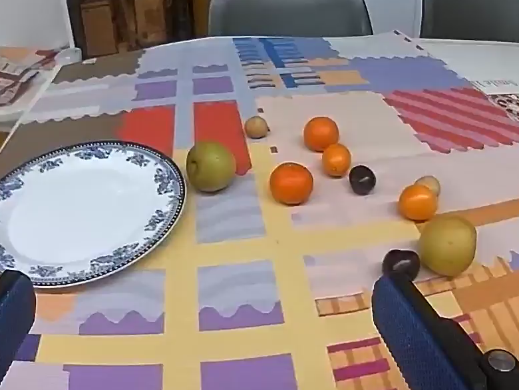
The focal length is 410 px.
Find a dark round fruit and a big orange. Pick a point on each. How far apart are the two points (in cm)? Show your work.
Dark round fruit: pixel (361, 178), depth ≈ 36.6 cm
Big orange: pixel (291, 181), depth ≈ 36.0 cm
Difference in the image plane ≈ 7.0 cm
Depth difference = 36.6 − 36.0 = 0.6 cm
Total distance = √(difference in the image plane² + depth difference²) = √(7.0² + 0.6²) = 7.0 cm
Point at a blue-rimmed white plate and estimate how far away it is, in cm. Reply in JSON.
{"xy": [76, 215], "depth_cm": 37.8}
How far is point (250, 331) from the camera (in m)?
0.263
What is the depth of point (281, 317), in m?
0.271
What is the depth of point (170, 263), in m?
0.323
